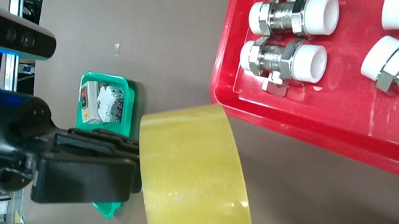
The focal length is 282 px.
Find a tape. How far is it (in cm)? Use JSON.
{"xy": [195, 205], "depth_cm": 14.9}
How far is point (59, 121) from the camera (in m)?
0.983
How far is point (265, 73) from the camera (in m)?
0.357
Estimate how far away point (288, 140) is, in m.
0.372
